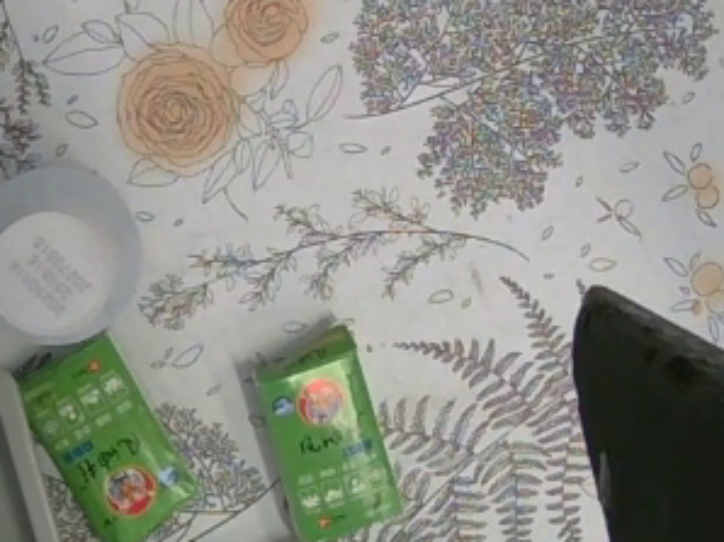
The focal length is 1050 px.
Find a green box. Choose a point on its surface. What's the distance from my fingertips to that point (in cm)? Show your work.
Where the fingertips would meet: pixel (252, 308), depth ≈ 14.9 cm
Green box: pixel (329, 458), depth ≈ 33.4 cm
Ahead = object depth − fingertip depth = 33.4 − 14.9 = 18.5 cm
Right of the fingertips ≈ 2.2 cm
Down from the fingertips ≈ 7.1 cm
Straight-line distance = √(ahead² + right² + down²) = √(18.5² + 2.2² + 7.1²) = 19.9 cm
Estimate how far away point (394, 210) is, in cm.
35.3
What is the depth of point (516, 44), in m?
0.358
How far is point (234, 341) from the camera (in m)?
0.345
